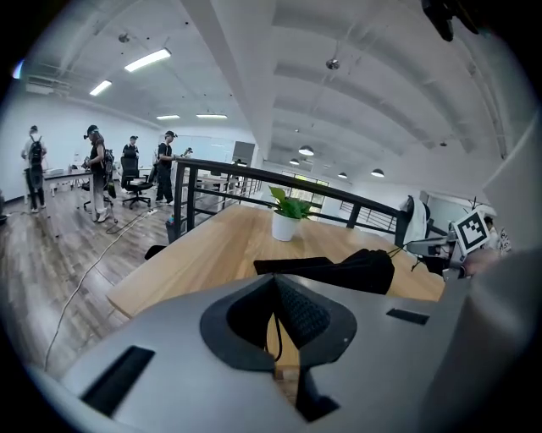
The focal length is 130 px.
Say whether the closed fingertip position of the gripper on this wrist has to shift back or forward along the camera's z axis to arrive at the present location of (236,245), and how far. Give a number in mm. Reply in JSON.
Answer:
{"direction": "forward", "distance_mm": 255}

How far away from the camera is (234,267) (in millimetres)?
274

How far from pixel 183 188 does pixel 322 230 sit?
115.8 cm

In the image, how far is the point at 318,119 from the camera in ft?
11.26

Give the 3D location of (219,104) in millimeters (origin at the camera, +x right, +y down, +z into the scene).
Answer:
(-1634, -3462, 3146)

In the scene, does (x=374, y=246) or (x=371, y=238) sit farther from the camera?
(x=371, y=238)

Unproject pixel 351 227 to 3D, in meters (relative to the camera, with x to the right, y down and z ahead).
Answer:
(0.705, 0.127, 1.027)

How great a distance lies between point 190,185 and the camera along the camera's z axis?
0.95m

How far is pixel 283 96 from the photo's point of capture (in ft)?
9.35

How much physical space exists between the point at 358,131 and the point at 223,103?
4.43m

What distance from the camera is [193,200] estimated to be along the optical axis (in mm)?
993

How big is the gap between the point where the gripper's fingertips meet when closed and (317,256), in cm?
33.5

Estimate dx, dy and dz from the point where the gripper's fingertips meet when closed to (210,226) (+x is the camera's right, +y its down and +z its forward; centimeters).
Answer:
(-23.4, -0.7, 33.6)

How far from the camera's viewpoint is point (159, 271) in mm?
195

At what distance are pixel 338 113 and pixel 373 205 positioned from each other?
3.67 meters

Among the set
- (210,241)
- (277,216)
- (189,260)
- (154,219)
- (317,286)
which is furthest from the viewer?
(154,219)

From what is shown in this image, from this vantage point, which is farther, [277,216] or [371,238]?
[371,238]

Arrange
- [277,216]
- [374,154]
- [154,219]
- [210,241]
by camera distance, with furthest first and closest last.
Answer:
1. [374,154]
2. [154,219]
3. [277,216]
4. [210,241]

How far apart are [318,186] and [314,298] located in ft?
3.10

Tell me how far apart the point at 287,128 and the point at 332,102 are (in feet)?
6.41

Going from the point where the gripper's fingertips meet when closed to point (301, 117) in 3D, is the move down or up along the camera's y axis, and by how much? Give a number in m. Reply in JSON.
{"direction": "up", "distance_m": 3.207}

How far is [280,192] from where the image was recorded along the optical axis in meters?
0.48

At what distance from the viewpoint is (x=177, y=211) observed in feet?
3.32

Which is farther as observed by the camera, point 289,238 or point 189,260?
point 289,238

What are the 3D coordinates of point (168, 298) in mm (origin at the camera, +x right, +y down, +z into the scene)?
(-169, 139, 152)

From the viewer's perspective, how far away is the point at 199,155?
4.43 meters

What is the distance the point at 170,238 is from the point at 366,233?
1995 millimetres
